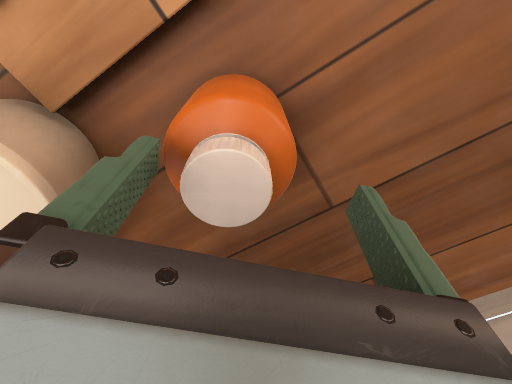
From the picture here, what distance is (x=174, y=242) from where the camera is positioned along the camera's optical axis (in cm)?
28.6

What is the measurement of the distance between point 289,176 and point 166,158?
7.3 cm

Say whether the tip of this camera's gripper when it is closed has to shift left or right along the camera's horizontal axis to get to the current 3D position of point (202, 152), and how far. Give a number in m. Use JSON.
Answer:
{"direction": "left", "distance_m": 0.027}

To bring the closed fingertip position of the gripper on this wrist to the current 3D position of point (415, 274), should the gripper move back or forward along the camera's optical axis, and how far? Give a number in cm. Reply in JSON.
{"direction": "back", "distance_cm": 5.4}

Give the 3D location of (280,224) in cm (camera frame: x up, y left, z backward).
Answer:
(-3.3, -2.5, -27.6)

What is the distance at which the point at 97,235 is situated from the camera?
0.205ft

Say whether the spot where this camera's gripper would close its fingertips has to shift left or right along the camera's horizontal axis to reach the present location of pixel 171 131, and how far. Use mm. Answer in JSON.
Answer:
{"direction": "left", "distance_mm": 48}

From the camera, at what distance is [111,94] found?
0.676ft

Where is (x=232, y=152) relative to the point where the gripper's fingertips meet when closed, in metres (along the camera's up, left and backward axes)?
(0.010, 0.013, 0.029)

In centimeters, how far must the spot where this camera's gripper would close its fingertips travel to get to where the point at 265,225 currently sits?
13.1

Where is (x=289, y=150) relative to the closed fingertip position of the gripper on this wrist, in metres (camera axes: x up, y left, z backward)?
(0.016, -0.017, -0.003)

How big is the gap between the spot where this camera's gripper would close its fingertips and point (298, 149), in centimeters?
9.2

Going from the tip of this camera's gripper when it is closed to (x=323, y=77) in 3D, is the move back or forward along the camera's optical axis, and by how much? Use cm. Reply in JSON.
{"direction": "forward", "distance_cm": 5.0}

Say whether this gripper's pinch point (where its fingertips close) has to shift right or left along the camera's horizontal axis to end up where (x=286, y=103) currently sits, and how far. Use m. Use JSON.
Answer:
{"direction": "right", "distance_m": 0.022}

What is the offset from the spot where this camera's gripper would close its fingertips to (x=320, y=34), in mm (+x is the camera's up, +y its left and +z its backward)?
(101, -43, -35)

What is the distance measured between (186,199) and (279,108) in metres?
0.081

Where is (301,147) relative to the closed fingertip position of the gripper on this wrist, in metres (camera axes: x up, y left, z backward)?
(0.030, -0.037, -0.079)

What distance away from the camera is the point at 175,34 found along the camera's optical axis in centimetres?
18.6

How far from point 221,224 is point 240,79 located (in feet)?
0.320

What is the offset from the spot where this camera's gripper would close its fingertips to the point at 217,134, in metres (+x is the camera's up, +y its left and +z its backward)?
(0.021, 0.022, 0.013)
